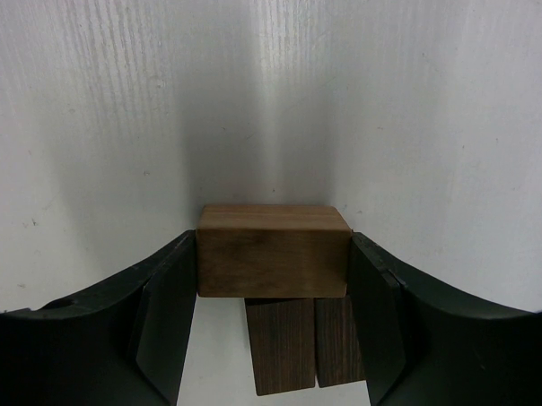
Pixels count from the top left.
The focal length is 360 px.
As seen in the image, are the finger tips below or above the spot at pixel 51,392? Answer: above
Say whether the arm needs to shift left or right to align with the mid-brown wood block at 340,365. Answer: right
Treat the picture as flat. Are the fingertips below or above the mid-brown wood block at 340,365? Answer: above
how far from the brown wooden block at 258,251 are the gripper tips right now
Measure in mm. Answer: 14
